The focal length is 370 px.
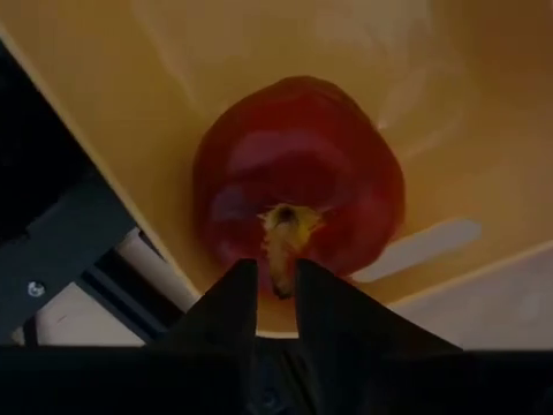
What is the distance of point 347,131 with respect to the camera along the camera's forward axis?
0.372 ft

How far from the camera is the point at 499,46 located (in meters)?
0.155

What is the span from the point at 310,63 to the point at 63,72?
106 mm

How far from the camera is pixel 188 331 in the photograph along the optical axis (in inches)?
2.42

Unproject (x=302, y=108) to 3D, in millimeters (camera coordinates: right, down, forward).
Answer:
(7, -29, 112)

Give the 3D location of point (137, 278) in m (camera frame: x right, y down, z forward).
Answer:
(-0.087, 0.044, 0.225)

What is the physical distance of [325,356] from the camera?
0.079 metres

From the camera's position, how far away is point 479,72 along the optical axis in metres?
0.170

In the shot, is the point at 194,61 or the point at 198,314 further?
the point at 194,61

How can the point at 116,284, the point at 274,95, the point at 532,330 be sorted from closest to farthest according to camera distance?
the point at 274,95 → the point at 116,284 → the point at 532,330

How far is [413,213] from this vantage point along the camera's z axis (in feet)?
0.513

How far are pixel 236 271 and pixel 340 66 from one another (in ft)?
0.407

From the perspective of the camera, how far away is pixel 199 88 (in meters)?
0.179

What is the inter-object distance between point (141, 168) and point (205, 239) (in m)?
0.038

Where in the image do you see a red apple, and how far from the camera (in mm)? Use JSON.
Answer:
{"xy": [297, 173], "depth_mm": 112}

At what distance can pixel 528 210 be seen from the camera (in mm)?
128

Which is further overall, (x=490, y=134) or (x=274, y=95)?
(x=490, y=134)

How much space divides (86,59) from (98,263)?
12.5 centimetres
